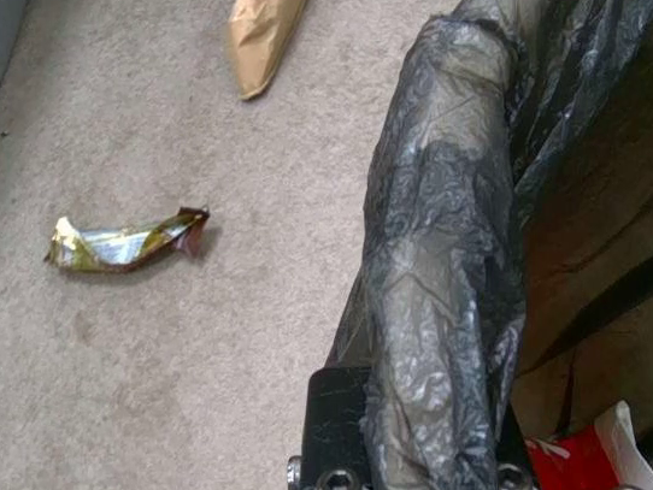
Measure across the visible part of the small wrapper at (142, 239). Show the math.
Actual size ≈ 16.4 cm
Endpoints: (50, 247), (200, 235)
Apparent size = √((200 − 50)² + (247 − 235)²) = 150 px
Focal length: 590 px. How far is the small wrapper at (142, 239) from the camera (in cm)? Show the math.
Depth = focal length × actual size / apparent size = 590 × 16.4 / 150 = 64.5 cm
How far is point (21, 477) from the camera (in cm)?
55.4
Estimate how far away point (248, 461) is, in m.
0.529
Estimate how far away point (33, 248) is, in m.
0.694
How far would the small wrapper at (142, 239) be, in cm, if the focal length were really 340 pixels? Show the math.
Depth = focal length × actual size / apparent size = 340 × 16.4 / 150 = 37.2 cm
